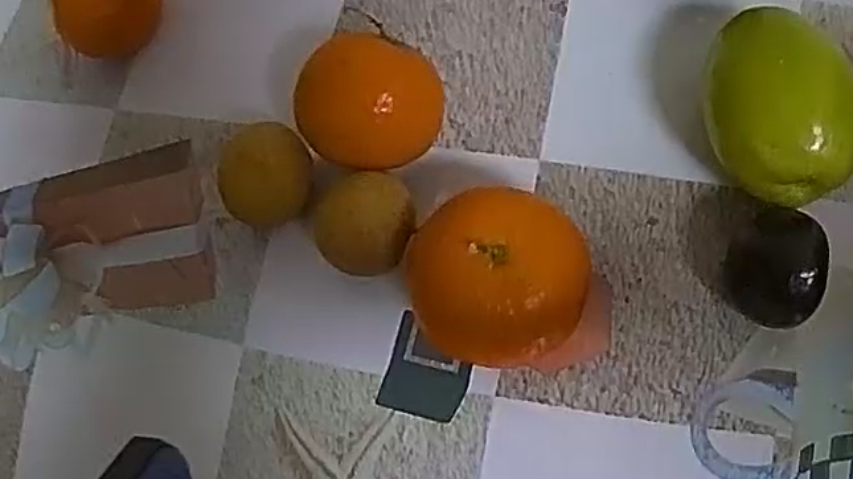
The breadth of the orange located at 495,275 is about 3.9 cm.
